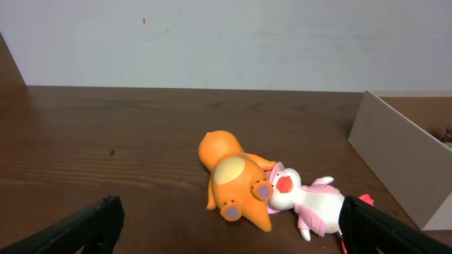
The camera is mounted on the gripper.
(1) If this photo were printed on thin paper and viewed from the back against a light, which side would the white duck toy located at (x=316, y=200) be on, left or right?
Solution: Left
(2) If the white duck toy located at (x=316, y=200) should be pushed away from the orange toy located at (x=241, y=190), do the fingers go on its left or right side in the camera image?
Solution: Left
